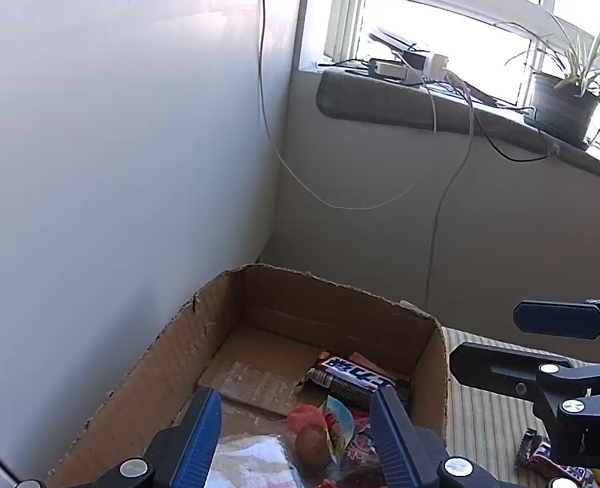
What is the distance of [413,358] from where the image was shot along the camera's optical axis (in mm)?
277

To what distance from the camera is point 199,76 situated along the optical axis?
0.287m

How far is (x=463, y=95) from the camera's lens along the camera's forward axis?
1.886 ft

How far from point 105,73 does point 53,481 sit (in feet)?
0.688

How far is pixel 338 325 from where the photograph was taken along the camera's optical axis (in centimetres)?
29.2

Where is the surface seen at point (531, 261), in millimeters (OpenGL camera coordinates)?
(453, -19, -632)

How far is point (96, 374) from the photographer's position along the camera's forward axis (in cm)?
21.3

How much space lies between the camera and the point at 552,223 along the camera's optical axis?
0.592m

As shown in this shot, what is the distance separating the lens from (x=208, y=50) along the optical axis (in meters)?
0.290

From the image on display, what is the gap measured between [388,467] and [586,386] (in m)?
0.074

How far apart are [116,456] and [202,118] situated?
27.5 cm

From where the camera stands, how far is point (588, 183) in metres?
0.545

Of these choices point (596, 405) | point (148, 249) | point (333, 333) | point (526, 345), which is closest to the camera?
point (596, 405)

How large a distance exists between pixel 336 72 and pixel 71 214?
0.532m

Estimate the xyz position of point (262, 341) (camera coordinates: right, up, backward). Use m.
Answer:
(-0.031, -0.079, -0.298)

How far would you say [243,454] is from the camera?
17.7 centimetres

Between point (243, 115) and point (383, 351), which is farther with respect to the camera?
point (243, 115)

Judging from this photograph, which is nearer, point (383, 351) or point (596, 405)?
point (596, 405)

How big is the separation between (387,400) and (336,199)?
0.591 meters

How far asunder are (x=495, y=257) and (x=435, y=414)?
1.773 ft

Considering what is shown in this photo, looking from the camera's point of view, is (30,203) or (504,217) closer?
(30,203)

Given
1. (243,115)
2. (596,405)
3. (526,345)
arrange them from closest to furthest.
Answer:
(596,405), (243,115), (526,345)

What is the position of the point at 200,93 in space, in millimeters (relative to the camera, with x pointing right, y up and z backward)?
(-84, 132, -297)
